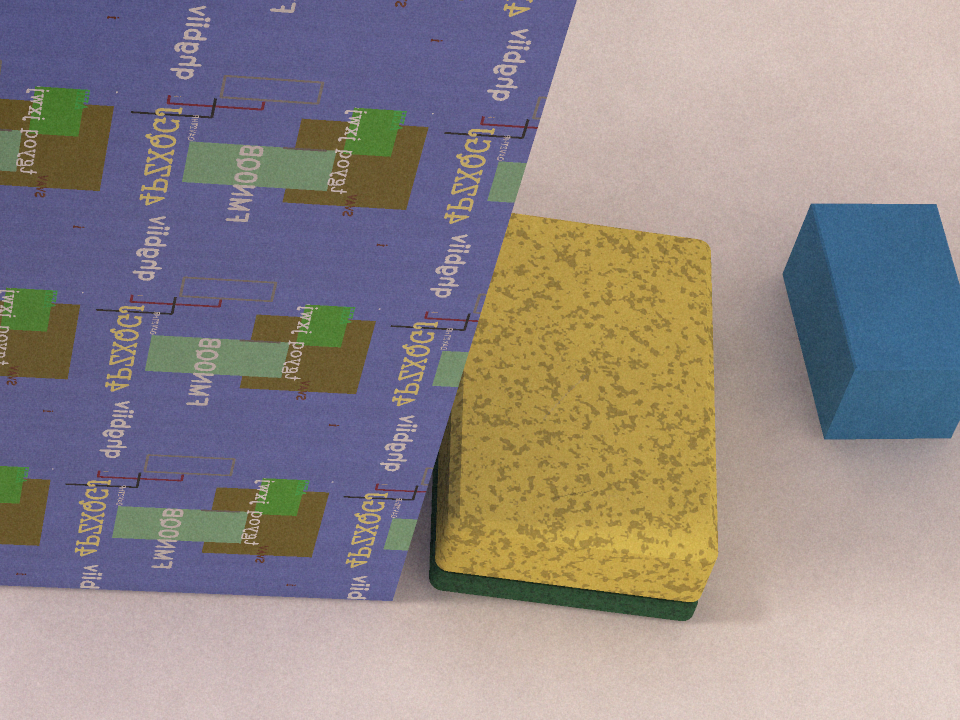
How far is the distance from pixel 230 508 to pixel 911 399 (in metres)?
0.159

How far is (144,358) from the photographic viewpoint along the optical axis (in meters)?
0.673

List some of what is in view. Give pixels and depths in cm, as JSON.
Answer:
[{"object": "sponge", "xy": [584, 426], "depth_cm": 75.0}]

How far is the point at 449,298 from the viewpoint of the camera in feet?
2.185

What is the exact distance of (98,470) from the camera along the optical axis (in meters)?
0.699

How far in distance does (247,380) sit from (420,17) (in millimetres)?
102

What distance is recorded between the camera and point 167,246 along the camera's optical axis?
0.648 m

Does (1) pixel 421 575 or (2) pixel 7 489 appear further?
(1) pixel 421 575

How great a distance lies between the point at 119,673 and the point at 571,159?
176mm

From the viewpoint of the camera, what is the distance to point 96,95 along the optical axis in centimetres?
61.5

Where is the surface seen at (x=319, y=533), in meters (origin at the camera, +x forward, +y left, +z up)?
(0.722, 0.032, -0.034)

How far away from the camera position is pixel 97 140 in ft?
2.047

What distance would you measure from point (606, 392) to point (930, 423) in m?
0.080

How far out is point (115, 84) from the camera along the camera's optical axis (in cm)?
61.3

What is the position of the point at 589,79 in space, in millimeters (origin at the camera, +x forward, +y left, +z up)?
(844, -25, 64)

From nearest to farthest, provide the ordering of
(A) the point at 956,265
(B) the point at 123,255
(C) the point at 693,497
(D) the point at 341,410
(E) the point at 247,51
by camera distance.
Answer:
1. (E) the point at 247,51
2. (B) the point at 123,255
3. (D) the point at 341,410
4. (C) the point at 693,497
5. (A) the point at 956,265

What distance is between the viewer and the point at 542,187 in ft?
2.693

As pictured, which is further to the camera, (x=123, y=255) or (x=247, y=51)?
(x=123, y=255)
